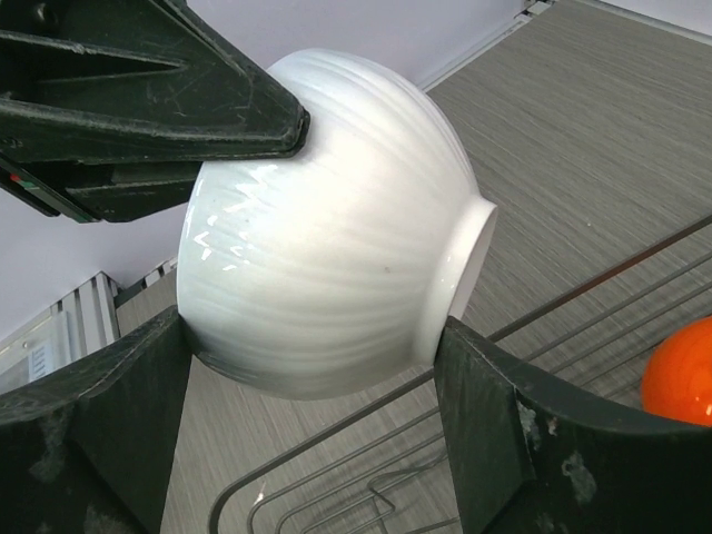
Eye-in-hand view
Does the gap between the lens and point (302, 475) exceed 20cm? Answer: Yes
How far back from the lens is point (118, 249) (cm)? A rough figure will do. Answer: 65cm
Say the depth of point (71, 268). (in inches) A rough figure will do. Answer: 25in
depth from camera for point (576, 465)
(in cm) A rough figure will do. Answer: 7cm
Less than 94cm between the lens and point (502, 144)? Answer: Yes
